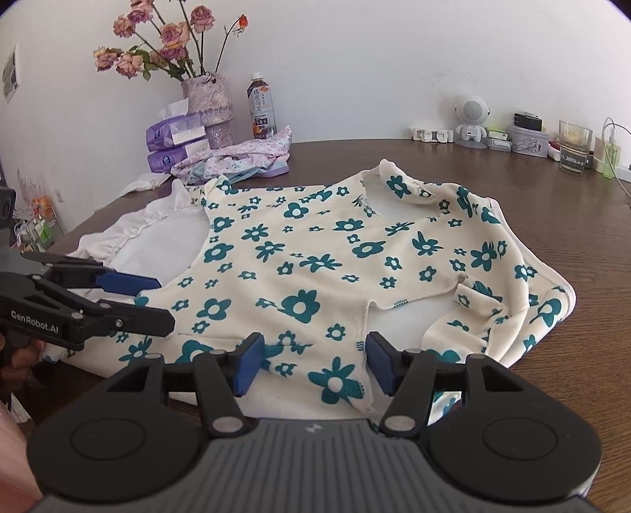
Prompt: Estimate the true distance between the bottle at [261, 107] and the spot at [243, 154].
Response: 248 mm

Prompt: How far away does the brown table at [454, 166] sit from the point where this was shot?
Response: 461 mm

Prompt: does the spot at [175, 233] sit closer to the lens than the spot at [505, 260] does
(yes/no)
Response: No

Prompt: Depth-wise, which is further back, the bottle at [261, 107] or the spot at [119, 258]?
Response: The bottle at [261, 107]

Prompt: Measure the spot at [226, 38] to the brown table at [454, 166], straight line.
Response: 631 mm

